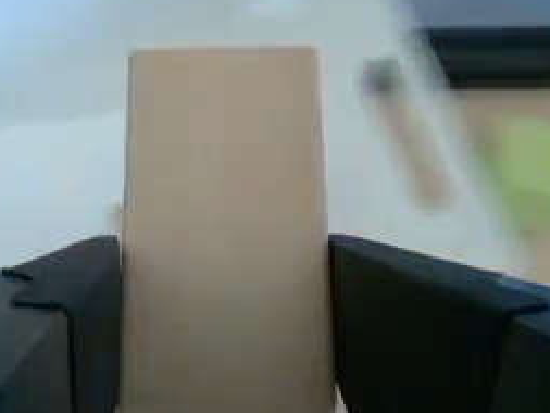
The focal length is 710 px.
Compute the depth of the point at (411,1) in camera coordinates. about 152.7 cm
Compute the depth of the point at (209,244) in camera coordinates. about 10.8 cm
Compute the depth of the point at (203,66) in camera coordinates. about 11.4 cm
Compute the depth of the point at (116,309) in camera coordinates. about 9.5 cm
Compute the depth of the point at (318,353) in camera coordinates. about 10.6 cm
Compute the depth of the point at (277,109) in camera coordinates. about 11.4 cm
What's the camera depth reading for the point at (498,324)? about 7.3 cm
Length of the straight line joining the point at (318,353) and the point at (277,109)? about 3.8 cm
